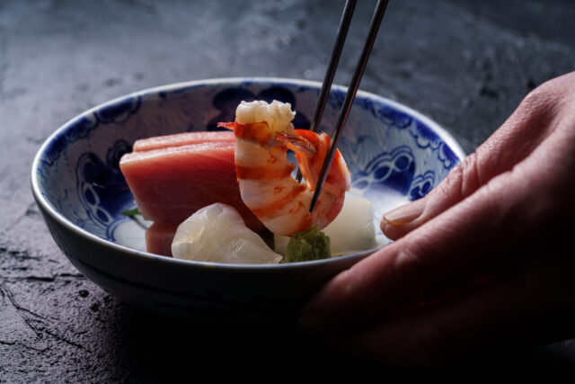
Please determine whether the shrimp is closer to the camera than the tuna sashimi slice located at [184, 181]. Yes or no? Answer: yes
What's the range from the camera to the surface at [529, 124] (millimetres)? Digits only. Answer: 244
Could you estimate how far the surface at [460, 228] is from the camera (millimetres)? Digits only. Answer: 208
Give me the depth of the surface at [48, 277]. Give it in millimetres. Digits only. Answer: 282
the depth at the surface at [519, 198] (millimetres)? Digits only. Answer: 204
